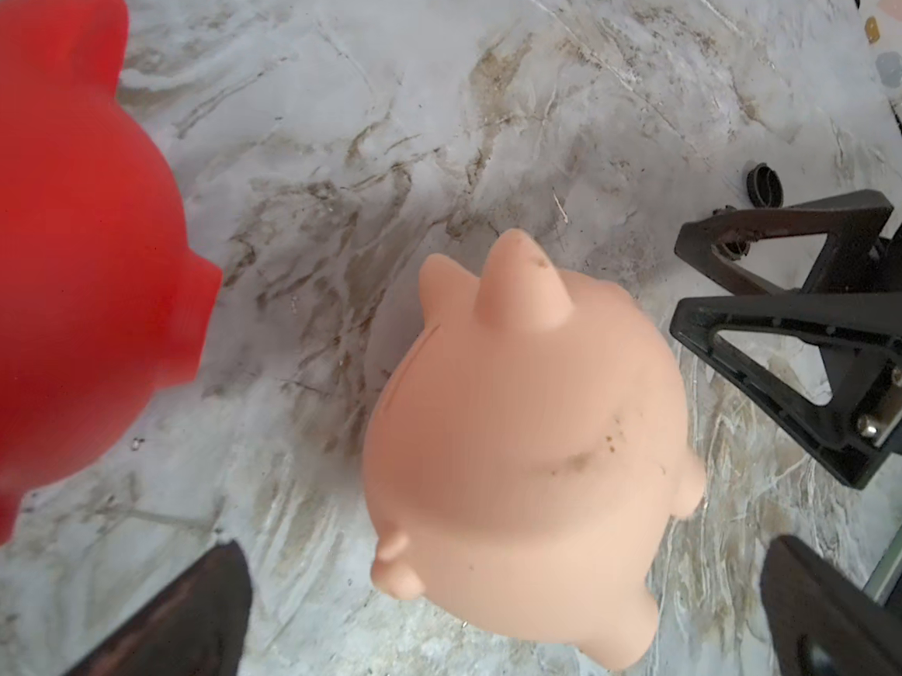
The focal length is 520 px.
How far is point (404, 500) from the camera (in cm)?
13.5
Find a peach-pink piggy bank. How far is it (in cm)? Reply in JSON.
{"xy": [530, 463], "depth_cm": 13.0}
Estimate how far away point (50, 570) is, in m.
0.152
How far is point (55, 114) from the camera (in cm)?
10.2
